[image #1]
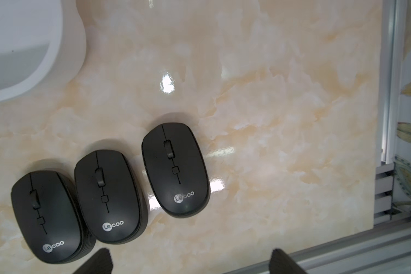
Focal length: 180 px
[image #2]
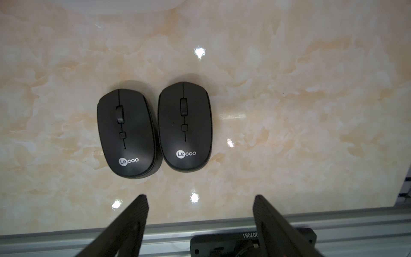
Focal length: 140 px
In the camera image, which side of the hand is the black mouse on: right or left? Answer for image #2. left
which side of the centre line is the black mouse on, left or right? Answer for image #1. left
